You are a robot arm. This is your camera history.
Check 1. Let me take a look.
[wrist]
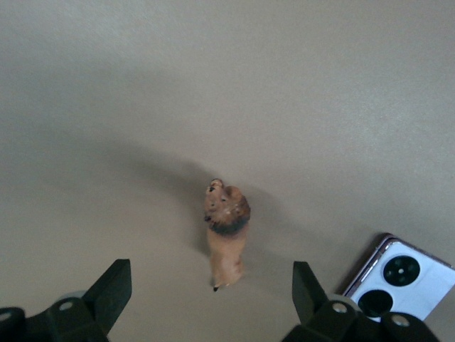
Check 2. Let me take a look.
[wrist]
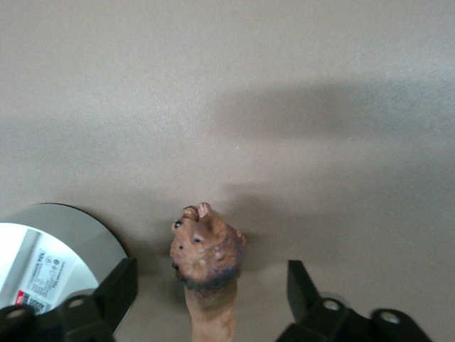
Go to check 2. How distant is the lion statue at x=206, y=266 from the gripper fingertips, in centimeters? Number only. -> 5.6
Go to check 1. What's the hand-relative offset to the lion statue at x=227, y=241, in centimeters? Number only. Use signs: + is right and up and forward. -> +0.8, +1.2, +3.2
